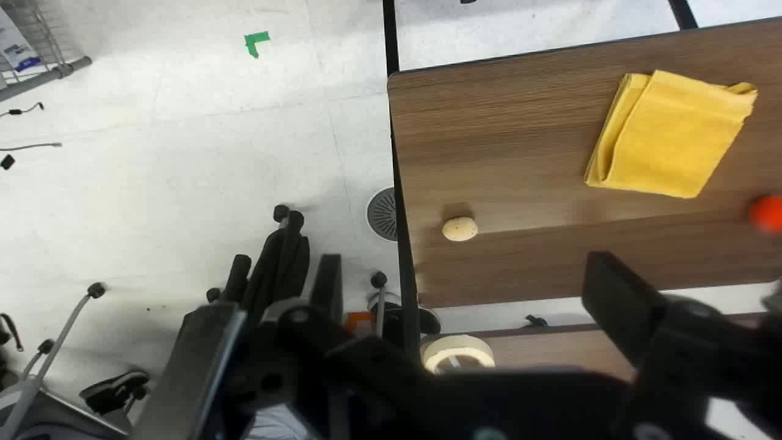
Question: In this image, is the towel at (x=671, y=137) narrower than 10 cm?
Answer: nope

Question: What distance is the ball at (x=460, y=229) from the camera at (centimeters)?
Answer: about 75.4 cm

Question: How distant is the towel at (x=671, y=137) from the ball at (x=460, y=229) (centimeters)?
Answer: about 33.7 cm

